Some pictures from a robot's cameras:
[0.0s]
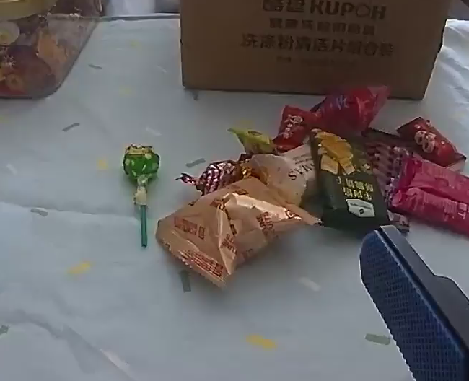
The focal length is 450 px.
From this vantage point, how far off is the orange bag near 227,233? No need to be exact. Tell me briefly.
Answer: Approximately 24 centimeters.
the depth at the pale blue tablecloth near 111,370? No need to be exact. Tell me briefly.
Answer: Around 21 centimeters.
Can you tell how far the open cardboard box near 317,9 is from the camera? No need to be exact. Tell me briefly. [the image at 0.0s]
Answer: About 33 centimeters from the camera.
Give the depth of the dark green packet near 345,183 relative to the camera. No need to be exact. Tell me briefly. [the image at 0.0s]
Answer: About 28 centimeters from the camera.
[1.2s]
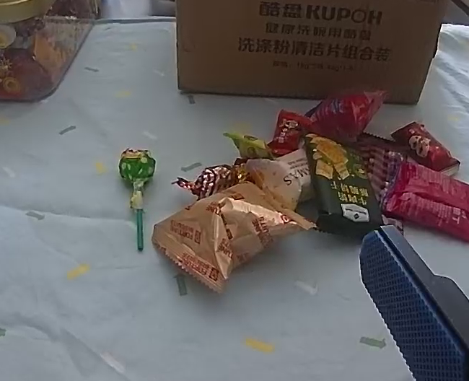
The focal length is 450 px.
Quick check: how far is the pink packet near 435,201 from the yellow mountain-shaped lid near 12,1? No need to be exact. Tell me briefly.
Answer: Roughly 36 centimeters.
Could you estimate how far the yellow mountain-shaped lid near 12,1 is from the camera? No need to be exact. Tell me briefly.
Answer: About 30 centimeters.
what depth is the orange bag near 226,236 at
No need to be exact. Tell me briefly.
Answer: The camera is 24 centimeters from the orange bag near 226,236.
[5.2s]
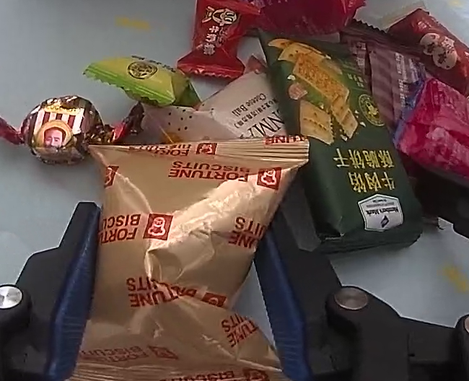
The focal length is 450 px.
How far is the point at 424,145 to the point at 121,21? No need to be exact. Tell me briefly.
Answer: 14 centimeters or so.
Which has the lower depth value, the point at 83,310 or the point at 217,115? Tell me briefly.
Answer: The point at 83,310 is in front.
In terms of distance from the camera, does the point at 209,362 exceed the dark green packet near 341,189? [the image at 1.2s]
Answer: no
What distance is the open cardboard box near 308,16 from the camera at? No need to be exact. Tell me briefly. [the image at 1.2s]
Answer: Maybe 33 centimeters.
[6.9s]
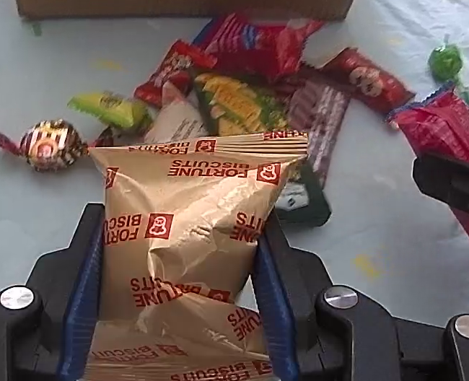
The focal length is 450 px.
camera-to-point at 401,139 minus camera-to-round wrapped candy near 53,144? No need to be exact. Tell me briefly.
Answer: 7 centimeters behind.
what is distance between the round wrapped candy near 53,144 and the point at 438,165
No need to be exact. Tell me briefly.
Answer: Roughly 16 centimeters in a straight line.
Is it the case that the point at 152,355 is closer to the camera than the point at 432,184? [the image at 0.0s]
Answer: yes
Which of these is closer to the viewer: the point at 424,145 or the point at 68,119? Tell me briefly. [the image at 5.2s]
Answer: The point at 68,119.
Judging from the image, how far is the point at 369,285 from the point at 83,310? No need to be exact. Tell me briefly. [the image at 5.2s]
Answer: approx 10 centimeters
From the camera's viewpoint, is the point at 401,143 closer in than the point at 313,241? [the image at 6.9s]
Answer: no
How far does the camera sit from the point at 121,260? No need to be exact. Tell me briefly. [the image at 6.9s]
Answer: 10 centimeters or so.
